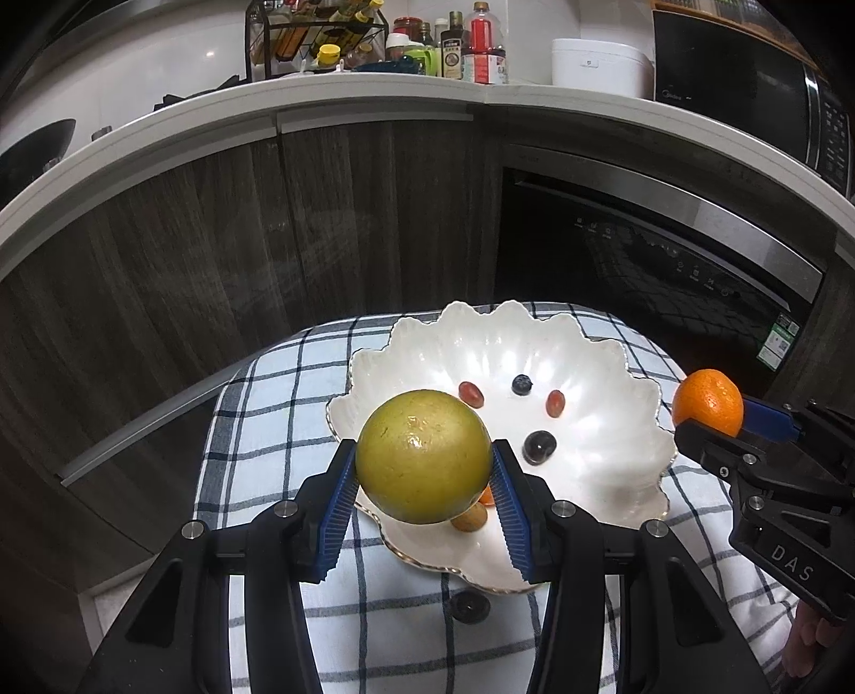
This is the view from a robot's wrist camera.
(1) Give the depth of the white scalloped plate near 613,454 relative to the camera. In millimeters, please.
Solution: 257 mm or so.
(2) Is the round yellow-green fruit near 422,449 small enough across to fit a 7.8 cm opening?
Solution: yes
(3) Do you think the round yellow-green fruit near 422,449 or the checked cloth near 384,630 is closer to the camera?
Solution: Should be the round yellow-green fruit.
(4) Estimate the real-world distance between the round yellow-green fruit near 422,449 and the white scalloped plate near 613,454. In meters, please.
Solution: They're about 0.247 m apart.
